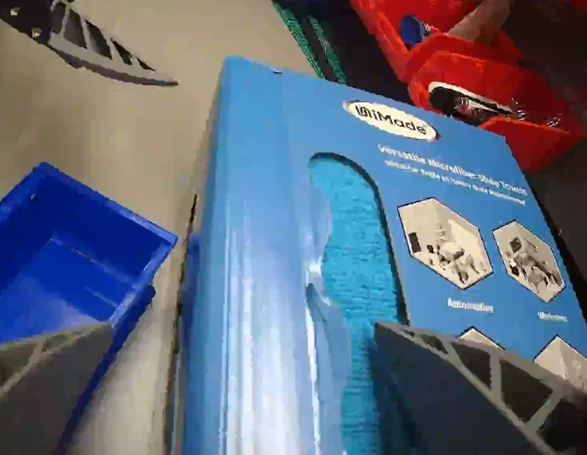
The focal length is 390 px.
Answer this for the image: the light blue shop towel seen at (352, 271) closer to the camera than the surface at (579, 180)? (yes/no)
yes
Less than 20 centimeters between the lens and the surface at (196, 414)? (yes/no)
yes
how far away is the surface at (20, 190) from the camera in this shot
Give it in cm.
21.8 centimeters
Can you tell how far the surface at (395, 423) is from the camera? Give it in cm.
11.3 centimeters
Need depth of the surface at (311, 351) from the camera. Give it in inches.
4.5 inches
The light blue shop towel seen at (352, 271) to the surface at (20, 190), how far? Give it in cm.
21.1 centimeters
